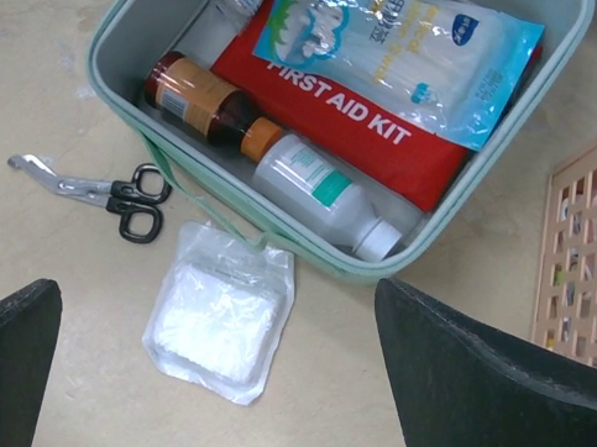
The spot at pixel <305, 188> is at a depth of 35 cm.
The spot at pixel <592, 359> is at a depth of 29 cm.
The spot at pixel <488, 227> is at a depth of 39 cm.
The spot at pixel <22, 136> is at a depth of 43 cm.
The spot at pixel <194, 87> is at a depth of 37 cm.
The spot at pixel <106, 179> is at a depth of 41 cm.
